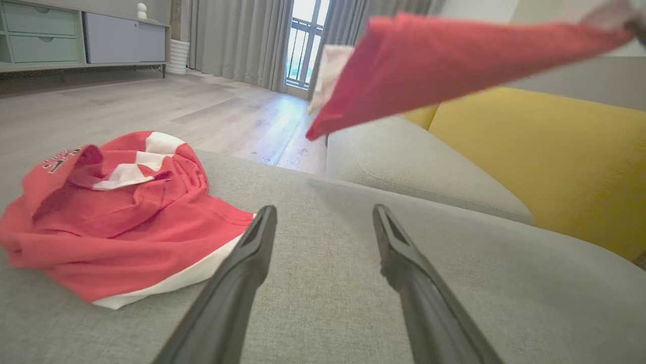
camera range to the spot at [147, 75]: 238.1cm
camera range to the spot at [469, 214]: 45.2cm
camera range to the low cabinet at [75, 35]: 144.7cm
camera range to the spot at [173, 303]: 17.2cm
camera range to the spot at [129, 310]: 16.1cm
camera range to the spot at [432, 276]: 6.9cm
